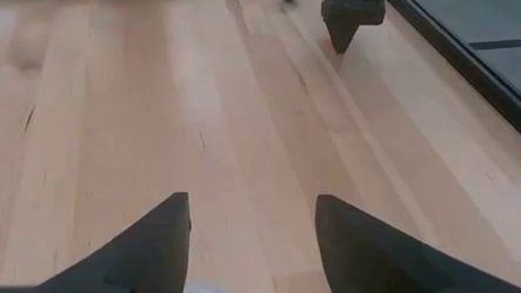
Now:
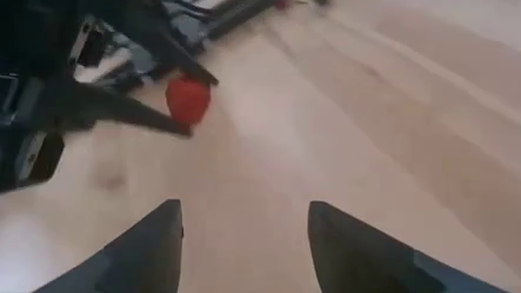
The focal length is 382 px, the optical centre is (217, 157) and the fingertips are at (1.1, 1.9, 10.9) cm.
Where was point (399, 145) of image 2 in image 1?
[296, 147]
